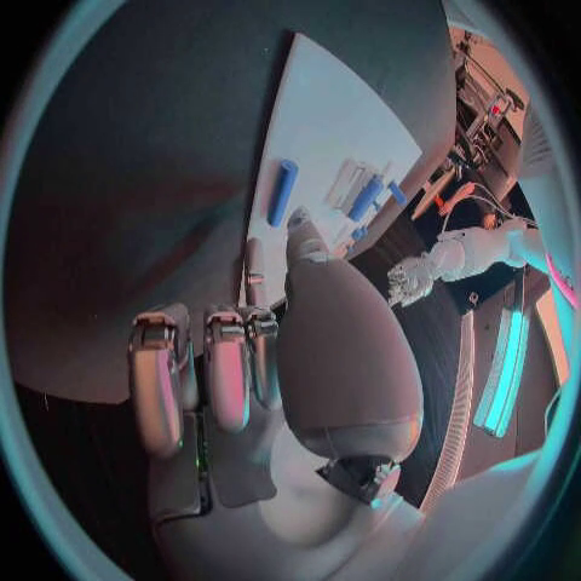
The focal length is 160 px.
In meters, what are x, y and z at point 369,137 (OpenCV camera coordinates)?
(0.096, -0.140, 0.143)

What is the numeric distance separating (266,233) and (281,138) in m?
0.087

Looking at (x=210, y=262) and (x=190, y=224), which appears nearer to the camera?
(x=190, y=224)

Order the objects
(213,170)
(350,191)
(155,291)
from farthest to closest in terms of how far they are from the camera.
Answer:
(350,191)
(155,291)
(213,170)

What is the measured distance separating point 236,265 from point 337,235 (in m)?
0.214

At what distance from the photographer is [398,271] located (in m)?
0.414

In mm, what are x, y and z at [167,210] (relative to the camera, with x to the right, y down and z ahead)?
(-82, -44, 90)

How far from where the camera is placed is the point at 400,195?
248 mm

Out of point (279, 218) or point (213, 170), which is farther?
point (279, 218)

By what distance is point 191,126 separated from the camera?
0.208ft

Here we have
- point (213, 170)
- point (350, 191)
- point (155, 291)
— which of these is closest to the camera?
point (213, 170)

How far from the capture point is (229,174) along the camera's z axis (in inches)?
4.07

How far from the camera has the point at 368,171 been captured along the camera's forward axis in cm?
16.6

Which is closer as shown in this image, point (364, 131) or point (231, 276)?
point (364, 131)

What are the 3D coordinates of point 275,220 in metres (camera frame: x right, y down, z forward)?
(-0.010, -0.049, 0.143)

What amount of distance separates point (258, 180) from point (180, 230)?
6.9cm

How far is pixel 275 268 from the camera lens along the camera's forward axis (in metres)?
0.256

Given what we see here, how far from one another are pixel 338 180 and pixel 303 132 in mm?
89

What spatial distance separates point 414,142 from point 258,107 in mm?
306

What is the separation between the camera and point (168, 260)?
0.121 metres

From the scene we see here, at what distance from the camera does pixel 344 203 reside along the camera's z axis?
0.663 feet

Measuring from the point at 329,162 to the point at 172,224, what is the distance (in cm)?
15.2

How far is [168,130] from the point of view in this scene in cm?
5.7
